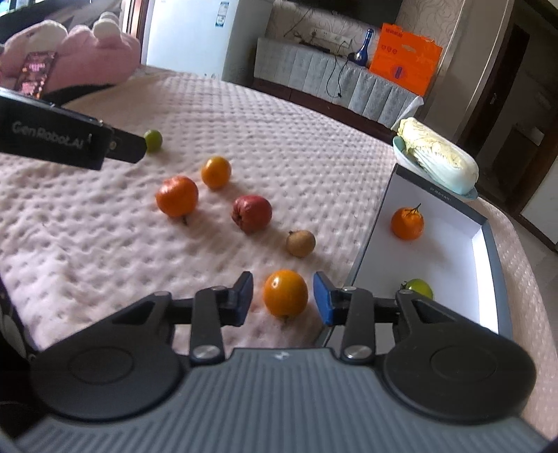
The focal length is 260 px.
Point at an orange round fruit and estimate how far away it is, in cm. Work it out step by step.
Location: (285, 293)
Opposite edges: (285, 269), (285, 319)
Size in pixels = 319 - 269 = 50 px
True size: about 3.5 cm
Distance = focal length * true size / size in pixels = 260 * 3.5 / 50 = 18.2 cm
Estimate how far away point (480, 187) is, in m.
1.995
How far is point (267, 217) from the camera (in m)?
0.227
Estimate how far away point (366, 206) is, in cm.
31.8
